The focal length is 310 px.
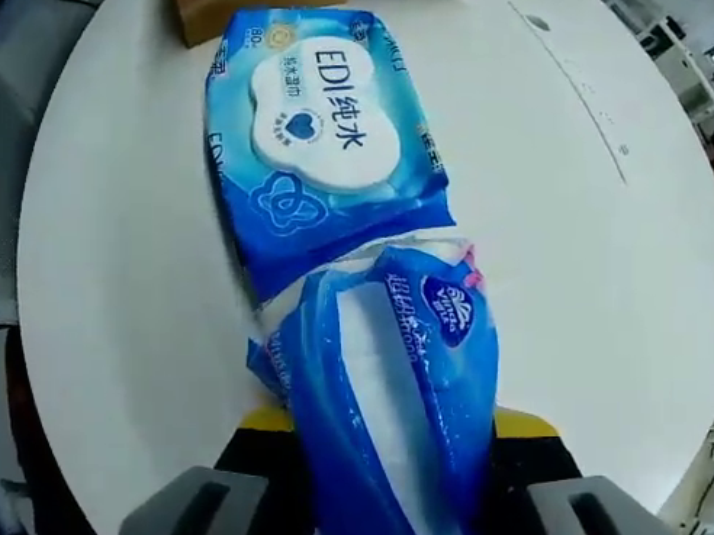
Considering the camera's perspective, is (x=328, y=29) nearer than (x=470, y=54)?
Yes

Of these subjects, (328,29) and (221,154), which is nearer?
(221,154)

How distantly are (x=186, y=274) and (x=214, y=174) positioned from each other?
6.0 cm

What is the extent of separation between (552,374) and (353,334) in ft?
0.551

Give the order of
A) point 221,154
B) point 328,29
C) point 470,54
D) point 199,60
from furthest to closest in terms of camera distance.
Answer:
point 470,54 > point 199,60 > point 328,29 > point 221,154

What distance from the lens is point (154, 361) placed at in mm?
140

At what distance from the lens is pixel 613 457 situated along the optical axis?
0.528 ft

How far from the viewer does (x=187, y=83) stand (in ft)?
0.572

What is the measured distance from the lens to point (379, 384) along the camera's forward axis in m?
0.073

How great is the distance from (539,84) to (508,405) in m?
0.290

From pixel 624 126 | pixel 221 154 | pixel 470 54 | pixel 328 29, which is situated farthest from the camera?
pixel 624 126

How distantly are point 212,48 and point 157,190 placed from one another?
0.132 metres

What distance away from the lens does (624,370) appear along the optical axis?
17.8 centimetres

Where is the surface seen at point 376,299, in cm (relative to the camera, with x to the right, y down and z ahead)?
(0.5, 0.9, 8.3)

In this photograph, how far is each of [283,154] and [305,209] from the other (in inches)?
1.17

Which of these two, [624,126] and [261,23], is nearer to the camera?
[261,23]

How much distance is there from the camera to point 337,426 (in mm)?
67

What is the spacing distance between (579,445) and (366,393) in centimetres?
21.5

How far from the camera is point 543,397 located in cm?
16.4

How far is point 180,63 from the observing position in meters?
0.177

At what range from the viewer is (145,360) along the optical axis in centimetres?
13.9

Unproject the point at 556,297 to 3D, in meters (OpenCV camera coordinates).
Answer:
(0.137, 0.022, 0.179)

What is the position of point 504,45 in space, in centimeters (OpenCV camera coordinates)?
(14.4, -23.3, 23.0)
